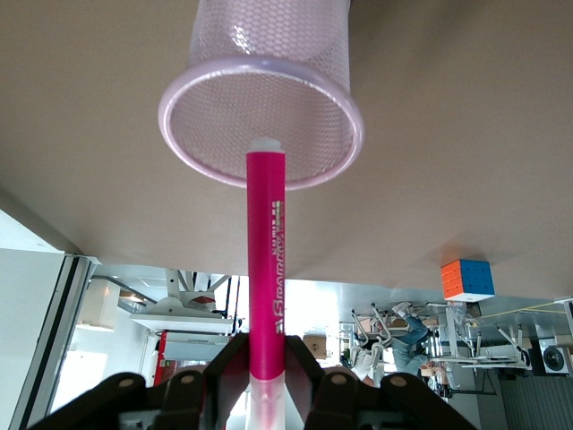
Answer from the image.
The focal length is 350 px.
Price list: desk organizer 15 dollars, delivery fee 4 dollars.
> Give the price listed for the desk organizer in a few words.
15 dollars
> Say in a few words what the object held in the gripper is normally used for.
Writing or drawing
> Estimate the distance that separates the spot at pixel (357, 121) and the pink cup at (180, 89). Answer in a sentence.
As the crow flies, the spot at pixel (357, 121) to the pink cup at (180, 89) is 0.070 m.
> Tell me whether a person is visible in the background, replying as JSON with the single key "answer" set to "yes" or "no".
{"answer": "yes"}
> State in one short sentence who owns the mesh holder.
I can't tell from the photo who owns the mesh holder.
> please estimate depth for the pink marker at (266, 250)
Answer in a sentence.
The picture puts the pink marker at (266, 250) at a depth of 0.133 m.
